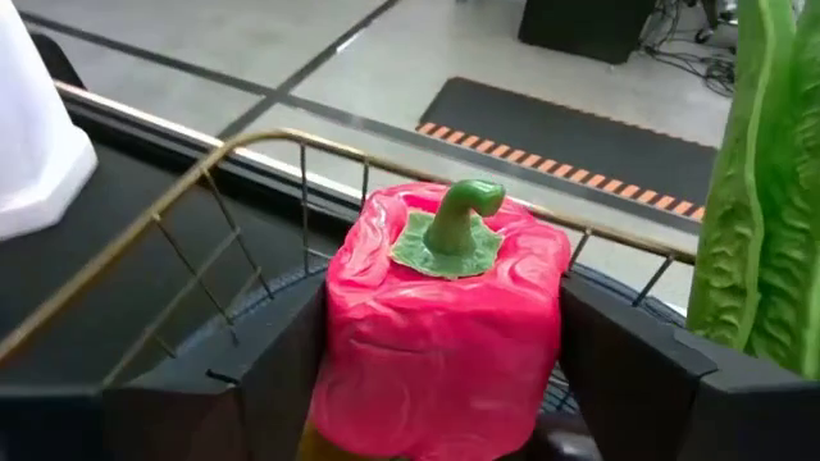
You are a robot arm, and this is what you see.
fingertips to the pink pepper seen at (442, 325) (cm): 2
